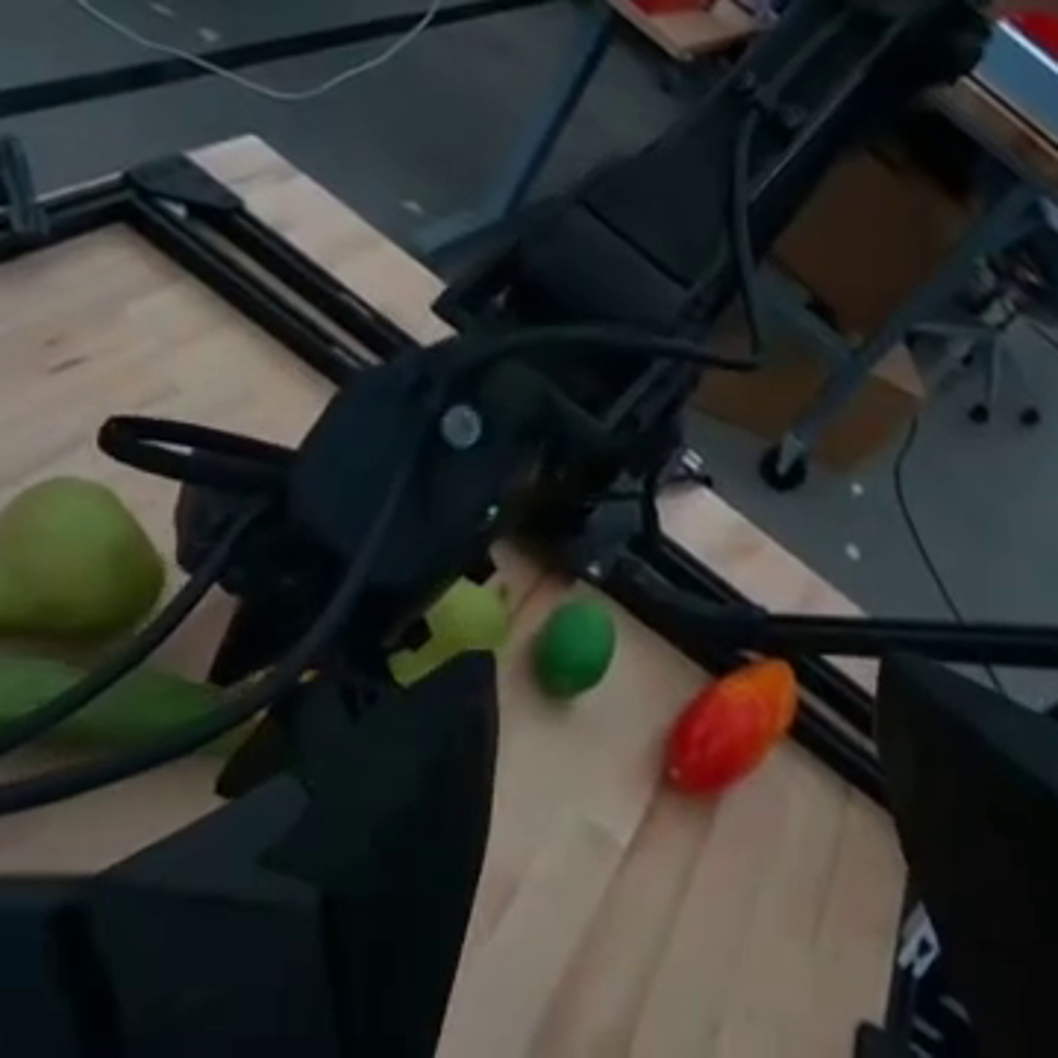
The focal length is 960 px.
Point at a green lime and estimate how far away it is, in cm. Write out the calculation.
Position in the image: (577, 642)
Opposite edges: (576, 601), (576, 692)
Apparent span = 692 - 601 = 91 px
Real span: about 5.8 cm
Distance from the camera = focal length * real span / apparent span = 960 * 5.8 / 91 = 61.2 cm
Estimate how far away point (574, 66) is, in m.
2.194
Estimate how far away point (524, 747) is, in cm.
57.2
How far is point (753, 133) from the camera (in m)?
0.363
